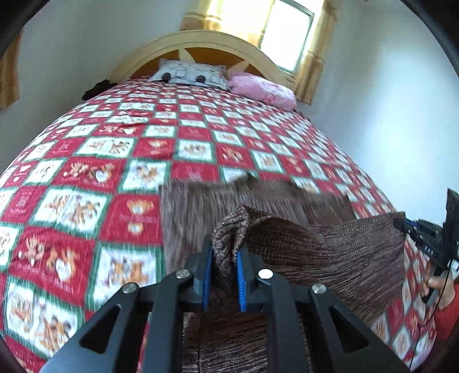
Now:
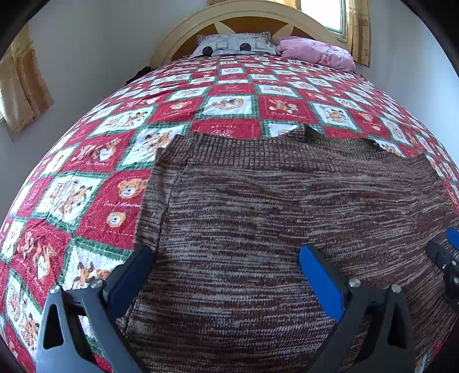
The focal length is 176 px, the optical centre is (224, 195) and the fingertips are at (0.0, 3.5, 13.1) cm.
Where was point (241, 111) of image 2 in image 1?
[204, 157]
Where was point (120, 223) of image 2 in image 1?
[140, 231]
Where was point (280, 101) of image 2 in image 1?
[230, 150]
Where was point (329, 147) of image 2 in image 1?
[261, 188]
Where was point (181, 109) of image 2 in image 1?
[160, 147]
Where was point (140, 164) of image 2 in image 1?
[140, 190]
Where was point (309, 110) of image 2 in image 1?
[250, 157]
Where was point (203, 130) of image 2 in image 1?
[181, 170]
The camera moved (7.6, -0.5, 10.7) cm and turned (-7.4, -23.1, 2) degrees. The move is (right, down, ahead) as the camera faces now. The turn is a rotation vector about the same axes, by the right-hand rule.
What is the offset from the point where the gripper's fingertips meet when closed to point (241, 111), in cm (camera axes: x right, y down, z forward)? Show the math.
Same point in image 1: (204, 157)
Lens distortion: small
Without the rotation = (204, 157) rotated by (7.4, 23.1, -2) degrees = (275, 130)
Parallax in x = 275 - 241 = 34 px
Pixels from centre = 275 - 224 = 51 px
Depth = (focal length · move right - pixels from centre · move ahead) / parallax = (176 · 7.6 - 51 · 10.7) / 34 = (1337.6 - 545.7) / 34 = 791.9 / 34 = 23.3 cm
Right of the camera ≈ 2.4 cm
Down from the camera ≈ -12.1 cm
Offset = (right, down, depth) - fingertips = (2.4, -12.1, 23.3) - (0.0, 3.5, 13.1) = (2.4, -15.6, 10.2) cm
Is that point where the fingertips would close? no
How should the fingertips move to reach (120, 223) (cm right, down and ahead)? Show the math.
Same point in image 1: (140, 231)
Lens distortion: significant, but it mostly cancels in the depth
Without the rotation = (140, 231) rotated by (7.4, 23.1, -2) degrees = (218, 207)
Parallax in x = 218 - 120 = 98 px
Pixels from centre = 218 - 224 = -6 px
Depth = (focal length · move right - pixels from centre · move ahead) / parallax = (176 · 7.6 - (-6) · 10.7) / 98 = (1337.6 - (-64.2)) / 98 = 1401.8 / 98 = 14.3 cm
Right of the camera ≈ -9.8 cm
Down from the camera ≈ 2.7 cm
Offset = (right, down, depth) - fingertips = (-9.8, 2.7, 14.3) - (0.0, 3.5, 13.1) = (-9.8, -0.8, 1.2) cm
Is that point where the fingertips would close? no
